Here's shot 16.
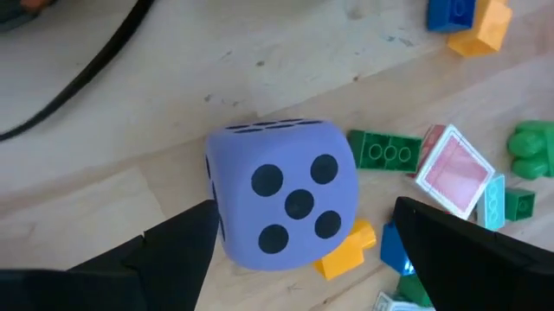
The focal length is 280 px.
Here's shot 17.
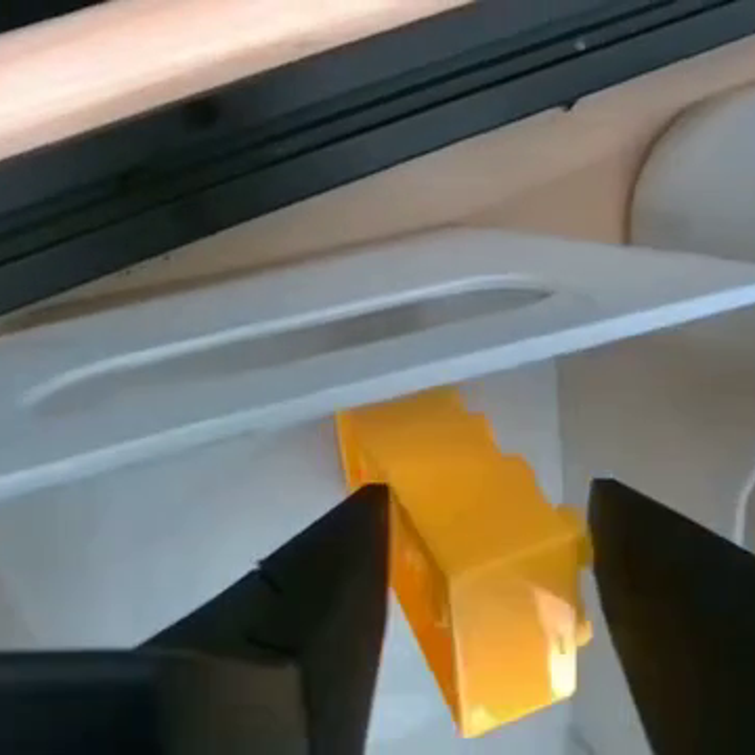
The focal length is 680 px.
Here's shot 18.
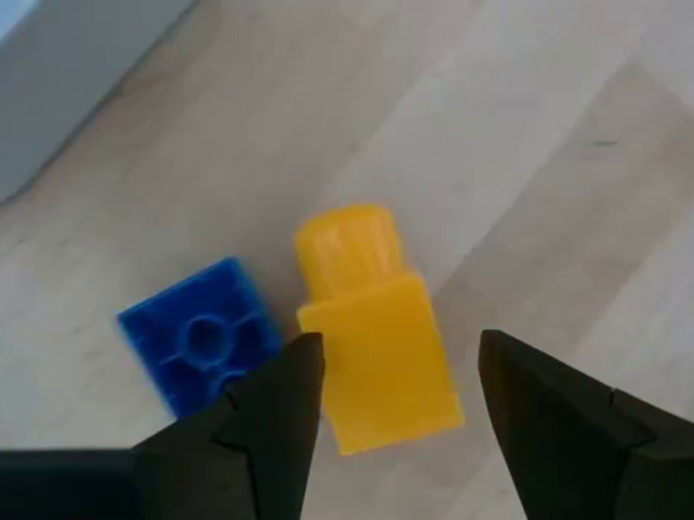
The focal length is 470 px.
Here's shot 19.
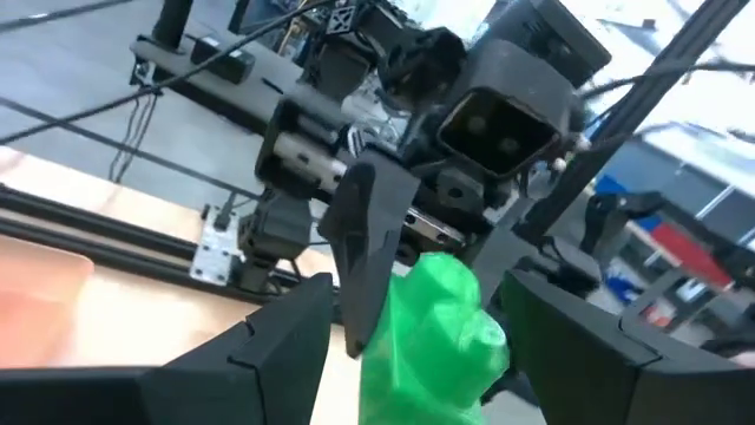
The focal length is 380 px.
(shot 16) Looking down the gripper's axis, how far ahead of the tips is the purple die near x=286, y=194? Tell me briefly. The along-axis distance from the fingertips to the purple die near x=286, y=194 works out to 3.3cm.
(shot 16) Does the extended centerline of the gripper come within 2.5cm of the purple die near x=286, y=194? yes
